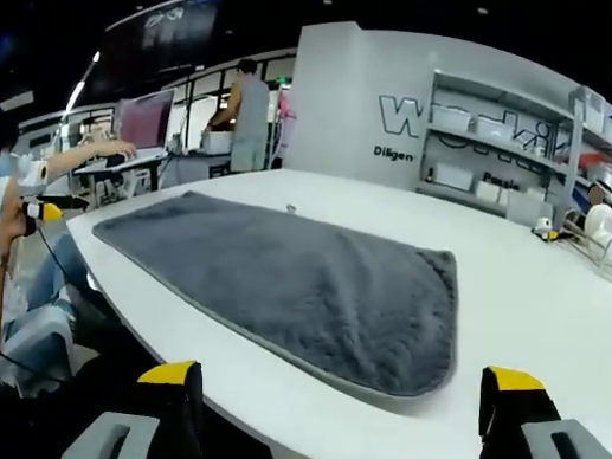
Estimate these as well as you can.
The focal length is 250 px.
Operator: the towel at column 300, row 285 further than 200 mm from cam
Yes or no?
Robot: yes
Operator: The surface at column 400, row 236 and the towel at column 300, row 285: distance?
Robot: 310 mm
Operator: How far is the surface at column 463, row 306 to the surface at column 199, row 103?
Robot: 5551 mm
Operator: Please determine whether the surface at column 551, row 272 is closer to the camera than the surface at column 488, row 193. Yes or no?
Robot: yes
